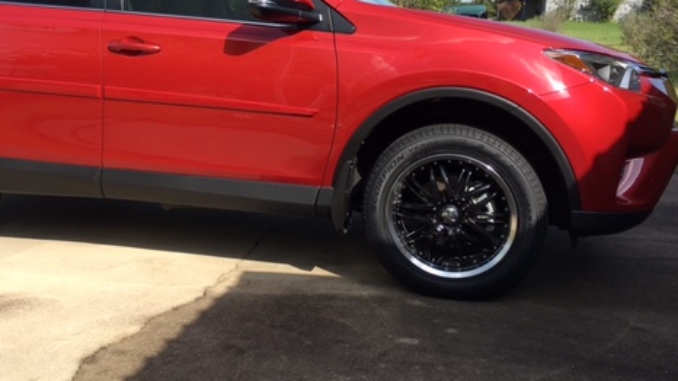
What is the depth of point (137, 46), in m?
3.423
